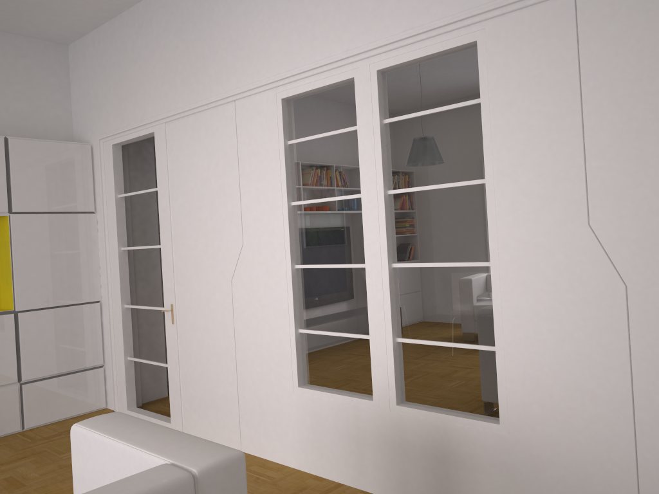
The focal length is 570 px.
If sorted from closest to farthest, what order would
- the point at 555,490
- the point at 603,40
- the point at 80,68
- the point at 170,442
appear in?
the point at 170,442 < the point at 603,40 < the point at 555,490 < the point at 80,68

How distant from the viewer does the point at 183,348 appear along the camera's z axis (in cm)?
446

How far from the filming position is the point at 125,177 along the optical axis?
5.33m

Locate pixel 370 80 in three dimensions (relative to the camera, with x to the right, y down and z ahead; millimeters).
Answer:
(226, -854, 3158)

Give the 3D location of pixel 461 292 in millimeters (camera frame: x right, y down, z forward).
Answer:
(665, 293, 2883)

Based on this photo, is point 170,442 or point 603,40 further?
point 603,40

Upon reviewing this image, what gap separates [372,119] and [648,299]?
64.2 inches

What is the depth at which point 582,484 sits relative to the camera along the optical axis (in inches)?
97.4

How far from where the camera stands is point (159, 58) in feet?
14.9

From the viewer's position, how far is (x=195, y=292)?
14.2 feet

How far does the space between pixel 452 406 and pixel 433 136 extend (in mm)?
1399

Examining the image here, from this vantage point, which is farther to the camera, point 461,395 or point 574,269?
point 461,395

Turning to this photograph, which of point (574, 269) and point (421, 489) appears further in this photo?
point (421, 489)

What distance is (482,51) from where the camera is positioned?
2.71 metres

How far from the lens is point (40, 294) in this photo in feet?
16.2

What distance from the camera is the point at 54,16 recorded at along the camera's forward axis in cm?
489

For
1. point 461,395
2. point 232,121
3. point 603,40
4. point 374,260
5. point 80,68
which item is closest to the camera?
point 603,40

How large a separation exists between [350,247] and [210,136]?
1.48 meters

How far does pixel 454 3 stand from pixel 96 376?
443 cm

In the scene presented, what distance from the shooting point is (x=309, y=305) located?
142 inches

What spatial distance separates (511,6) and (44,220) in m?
4.19

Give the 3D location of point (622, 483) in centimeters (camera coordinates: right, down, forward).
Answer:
(122, 103, 237)

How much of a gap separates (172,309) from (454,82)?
2.84m
